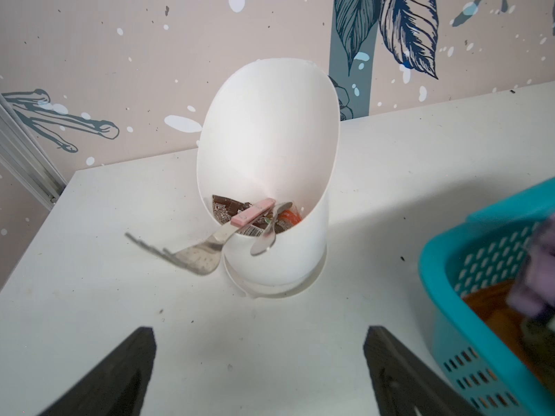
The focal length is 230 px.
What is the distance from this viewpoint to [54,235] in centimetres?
31.5

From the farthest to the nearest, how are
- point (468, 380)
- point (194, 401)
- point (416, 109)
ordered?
1. point (416, 109)
2. point (194, 401)
3. point (468, 380)

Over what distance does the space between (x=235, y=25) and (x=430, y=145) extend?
0.364 meters

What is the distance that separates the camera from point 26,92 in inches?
13.05

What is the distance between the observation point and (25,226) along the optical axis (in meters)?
0.361

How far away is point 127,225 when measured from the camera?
1.058 ft

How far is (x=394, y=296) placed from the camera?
241mm

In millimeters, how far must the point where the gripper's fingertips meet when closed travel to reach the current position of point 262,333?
140

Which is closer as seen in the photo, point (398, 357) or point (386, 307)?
point (398, 357)

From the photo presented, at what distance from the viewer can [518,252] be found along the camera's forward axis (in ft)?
0.635

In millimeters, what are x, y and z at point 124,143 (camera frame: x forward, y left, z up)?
(412, 286, 113)

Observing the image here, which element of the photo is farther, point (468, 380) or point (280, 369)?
point (280, 369)

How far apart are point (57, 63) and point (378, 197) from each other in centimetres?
50.4

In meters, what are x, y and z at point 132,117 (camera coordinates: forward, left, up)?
(0.390, 0.256, 0.150)

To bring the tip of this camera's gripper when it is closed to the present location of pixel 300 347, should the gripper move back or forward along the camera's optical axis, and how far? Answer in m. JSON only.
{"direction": "forward", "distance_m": 0.117}

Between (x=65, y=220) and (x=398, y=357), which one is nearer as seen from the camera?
(x=398, y=357)

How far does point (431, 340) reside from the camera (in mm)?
214

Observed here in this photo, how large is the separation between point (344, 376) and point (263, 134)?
21.6 cm

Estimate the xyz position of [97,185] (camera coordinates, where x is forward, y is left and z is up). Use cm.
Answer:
(38.7, 31.8, 3.8)

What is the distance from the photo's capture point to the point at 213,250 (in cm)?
13.8

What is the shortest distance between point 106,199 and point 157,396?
0.296 meters

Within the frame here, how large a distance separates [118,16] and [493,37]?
2.145 feet

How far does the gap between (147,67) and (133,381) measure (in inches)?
16.27

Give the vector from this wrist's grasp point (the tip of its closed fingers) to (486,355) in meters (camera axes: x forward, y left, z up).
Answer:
(0.020, -0.102, -0.015)

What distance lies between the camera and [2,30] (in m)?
0.287

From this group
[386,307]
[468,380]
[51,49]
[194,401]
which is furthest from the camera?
[51,49]

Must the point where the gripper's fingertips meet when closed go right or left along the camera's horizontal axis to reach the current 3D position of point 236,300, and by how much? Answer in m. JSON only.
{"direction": "left", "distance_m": 0.037}
